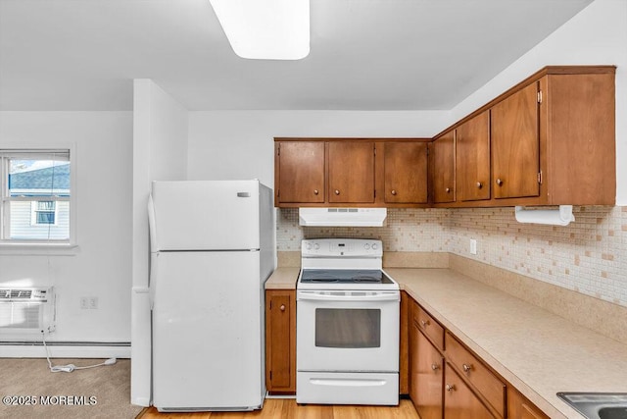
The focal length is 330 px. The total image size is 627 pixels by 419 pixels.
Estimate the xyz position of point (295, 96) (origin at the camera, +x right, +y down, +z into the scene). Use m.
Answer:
(-0.15, -0.94, 2.71)

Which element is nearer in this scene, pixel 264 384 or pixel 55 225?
pixel 264 384

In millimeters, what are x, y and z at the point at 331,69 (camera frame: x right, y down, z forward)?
(121, -937, 2180)

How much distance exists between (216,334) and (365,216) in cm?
145

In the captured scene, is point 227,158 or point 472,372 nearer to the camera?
point 472,372

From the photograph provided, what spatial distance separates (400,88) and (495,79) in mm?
650

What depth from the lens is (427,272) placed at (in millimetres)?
2854

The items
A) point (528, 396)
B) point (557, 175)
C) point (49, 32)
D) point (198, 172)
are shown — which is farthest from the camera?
point (198, 172)

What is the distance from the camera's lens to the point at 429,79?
7.75 ft

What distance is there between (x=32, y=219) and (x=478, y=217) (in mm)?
4085

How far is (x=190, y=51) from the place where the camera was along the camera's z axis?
1949mm

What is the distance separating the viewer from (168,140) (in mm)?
2666

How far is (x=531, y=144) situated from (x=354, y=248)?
1725 mm

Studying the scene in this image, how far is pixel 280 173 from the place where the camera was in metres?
2.77

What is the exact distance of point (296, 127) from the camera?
3080 millimetres

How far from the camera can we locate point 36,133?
3135 mm

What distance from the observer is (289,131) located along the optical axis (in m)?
3.08

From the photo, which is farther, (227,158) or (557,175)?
(227,158)

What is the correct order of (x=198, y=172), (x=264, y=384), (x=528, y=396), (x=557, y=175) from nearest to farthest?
(x=528, y=396) < (x=557, y=175) < (x=264, y=384) < (x=198, y=172)

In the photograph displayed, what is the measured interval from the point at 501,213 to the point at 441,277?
705 millimetres

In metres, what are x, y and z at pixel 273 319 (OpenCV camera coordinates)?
(-0.29, 0.80, 2.38)

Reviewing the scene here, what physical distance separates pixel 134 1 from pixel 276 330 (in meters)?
2.10

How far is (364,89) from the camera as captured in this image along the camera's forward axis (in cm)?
255
